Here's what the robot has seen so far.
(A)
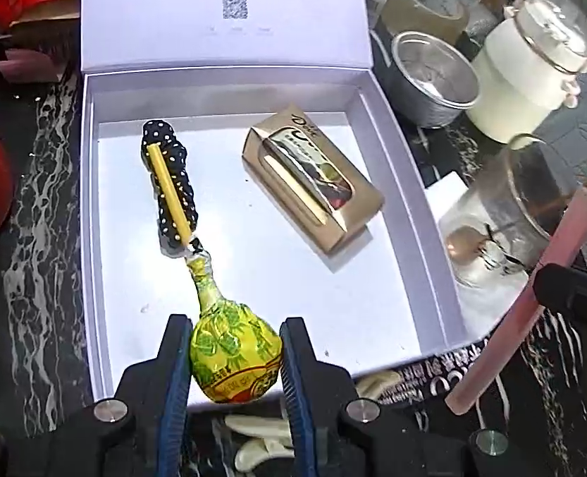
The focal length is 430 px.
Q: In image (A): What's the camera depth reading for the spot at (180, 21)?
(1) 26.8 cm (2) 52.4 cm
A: (1) 26.8 cm
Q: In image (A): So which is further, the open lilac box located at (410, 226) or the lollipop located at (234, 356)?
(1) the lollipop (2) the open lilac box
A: (2) the open lilac box
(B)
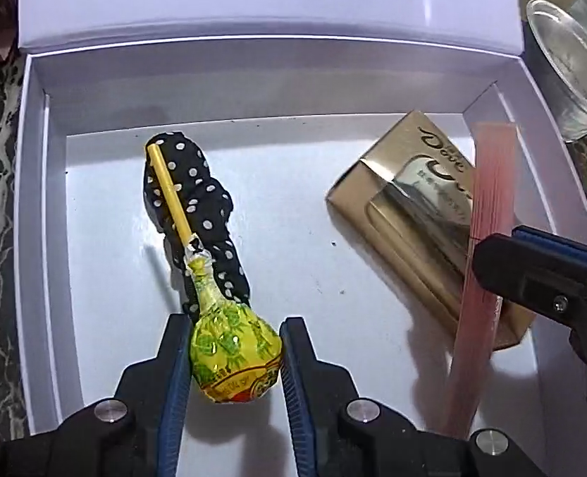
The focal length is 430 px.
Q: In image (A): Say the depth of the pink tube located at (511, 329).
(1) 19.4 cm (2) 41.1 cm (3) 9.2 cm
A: (1) 19.4 cm
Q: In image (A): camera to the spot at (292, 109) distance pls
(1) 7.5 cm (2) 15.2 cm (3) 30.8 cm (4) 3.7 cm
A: (3) 30.8 cm
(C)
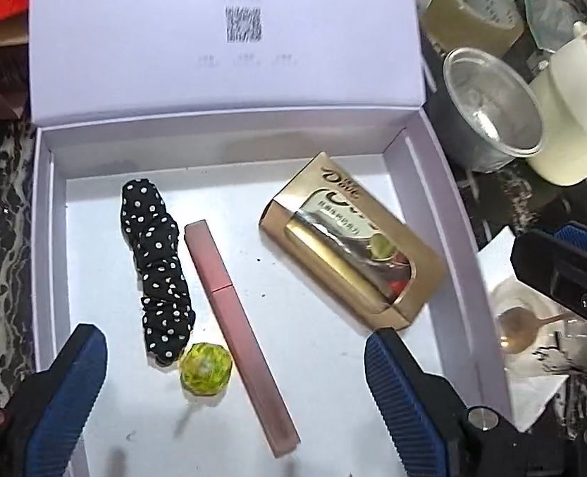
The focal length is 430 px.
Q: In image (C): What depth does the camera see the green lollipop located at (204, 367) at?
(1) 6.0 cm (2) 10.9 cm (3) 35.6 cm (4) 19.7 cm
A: (4) 19.7 cm
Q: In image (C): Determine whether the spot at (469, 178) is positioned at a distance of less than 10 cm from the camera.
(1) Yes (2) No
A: (2) No
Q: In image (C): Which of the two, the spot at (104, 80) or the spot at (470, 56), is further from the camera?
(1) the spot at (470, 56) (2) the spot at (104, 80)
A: (1) the spot at (470, 56)
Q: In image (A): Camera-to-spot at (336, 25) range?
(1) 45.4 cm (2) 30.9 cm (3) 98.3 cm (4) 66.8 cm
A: (2) 30.9 cm
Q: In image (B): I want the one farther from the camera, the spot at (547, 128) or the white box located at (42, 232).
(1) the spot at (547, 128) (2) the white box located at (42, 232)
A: (1) the spot at (547, 128)
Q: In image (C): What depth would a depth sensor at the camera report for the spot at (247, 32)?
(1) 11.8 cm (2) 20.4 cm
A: (2) 20.4 cm
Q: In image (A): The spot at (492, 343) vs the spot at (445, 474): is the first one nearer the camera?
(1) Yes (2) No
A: (2) No
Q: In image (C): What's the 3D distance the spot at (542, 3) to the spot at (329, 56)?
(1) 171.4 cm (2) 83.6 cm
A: (1) 171.4 cm
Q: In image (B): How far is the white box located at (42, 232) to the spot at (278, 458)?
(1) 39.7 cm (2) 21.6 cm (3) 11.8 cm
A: (3) 11.8 cm
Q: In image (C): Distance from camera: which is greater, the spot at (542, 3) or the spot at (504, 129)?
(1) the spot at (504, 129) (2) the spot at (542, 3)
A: (2) the spot at (542, 3)
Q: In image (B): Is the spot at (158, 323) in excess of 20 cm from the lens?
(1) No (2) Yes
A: (1) No
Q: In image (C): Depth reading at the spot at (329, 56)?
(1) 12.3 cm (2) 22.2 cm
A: (2) 22.2 cm
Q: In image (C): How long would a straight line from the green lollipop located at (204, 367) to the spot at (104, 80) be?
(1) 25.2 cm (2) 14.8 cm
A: (2) 14.8 cm
